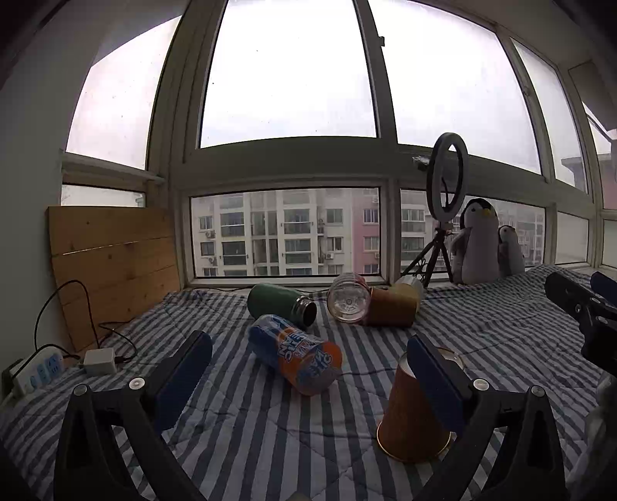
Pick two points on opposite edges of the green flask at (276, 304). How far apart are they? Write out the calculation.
Actual size ≈ 13.5 cm
Edges: (247, 298), (316, 312)
Size in pixels = √((316 − 247)² + (312 − 298)²) = 70 px
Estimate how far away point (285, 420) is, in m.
0.20
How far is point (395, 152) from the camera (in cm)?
64.6
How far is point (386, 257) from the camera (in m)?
0.72
